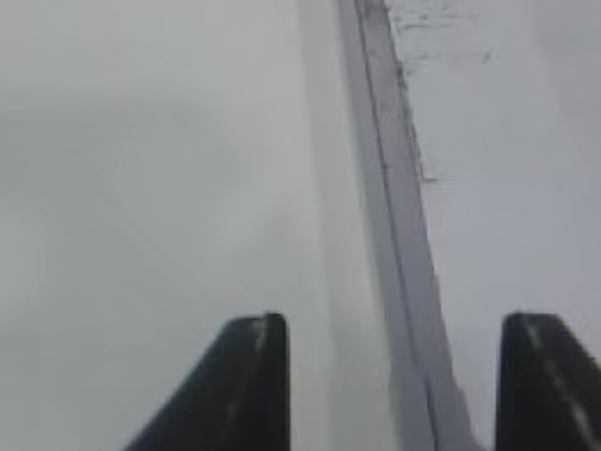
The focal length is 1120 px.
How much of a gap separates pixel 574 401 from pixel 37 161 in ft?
1.04

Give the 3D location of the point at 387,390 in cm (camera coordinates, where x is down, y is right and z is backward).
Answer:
(4.7, 2.5, -33.0)

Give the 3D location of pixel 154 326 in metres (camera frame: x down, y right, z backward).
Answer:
(0.030, -0.044, -0.350)

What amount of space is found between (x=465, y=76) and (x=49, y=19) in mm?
161

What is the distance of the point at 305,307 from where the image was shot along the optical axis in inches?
13.70

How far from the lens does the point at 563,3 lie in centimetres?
40.9

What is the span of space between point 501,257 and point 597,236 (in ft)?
0.10

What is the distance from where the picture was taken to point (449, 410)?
1.057ft

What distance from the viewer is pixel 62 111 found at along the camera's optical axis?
1.324 ft

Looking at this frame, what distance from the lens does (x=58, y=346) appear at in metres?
0.35

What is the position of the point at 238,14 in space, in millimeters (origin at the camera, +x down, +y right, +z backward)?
(-80, -24, -423)

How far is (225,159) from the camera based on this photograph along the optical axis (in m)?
0.38

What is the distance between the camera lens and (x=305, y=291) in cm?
35.1

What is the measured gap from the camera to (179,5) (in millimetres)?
429

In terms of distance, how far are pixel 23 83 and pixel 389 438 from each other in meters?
0.19

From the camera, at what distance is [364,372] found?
334mm
